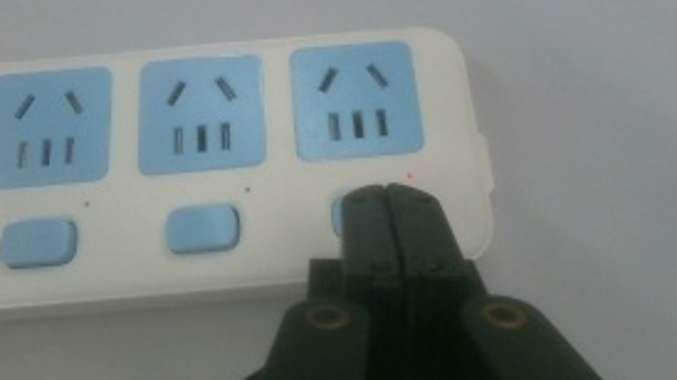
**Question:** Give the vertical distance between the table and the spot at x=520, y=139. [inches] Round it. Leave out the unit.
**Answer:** 0

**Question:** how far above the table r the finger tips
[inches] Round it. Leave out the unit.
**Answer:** 2

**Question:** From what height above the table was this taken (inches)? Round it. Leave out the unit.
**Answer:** 6

